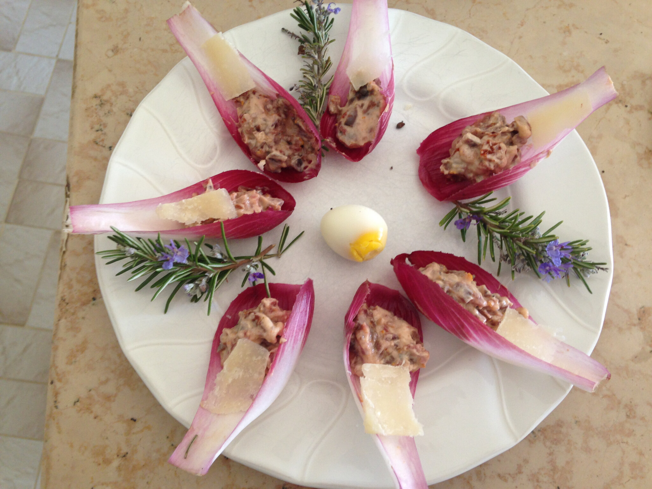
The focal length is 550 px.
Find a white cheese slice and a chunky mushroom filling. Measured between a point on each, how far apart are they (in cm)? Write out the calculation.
White cheese slice: at (199, 208), depth ≈ 26.3 cm
Chunky mushroom filling: at (471, 293), depth ≈ 26.3 cm
Gap in the image plane ≈ 13.7 cm
Depth gap = 26.3 − 26.3 = 0.0 cm
Distance = √(gap in the image plane² + depth gap²) = √(13.7² + 0.0²) = 13.7 cm
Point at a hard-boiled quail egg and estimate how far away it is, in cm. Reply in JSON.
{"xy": [355, 231], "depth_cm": 27.2}
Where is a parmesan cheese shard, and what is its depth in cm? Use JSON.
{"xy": [538, 342], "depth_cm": 26.2}
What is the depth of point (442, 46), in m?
0.305
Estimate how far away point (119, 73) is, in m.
0.317
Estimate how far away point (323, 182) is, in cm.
30.2
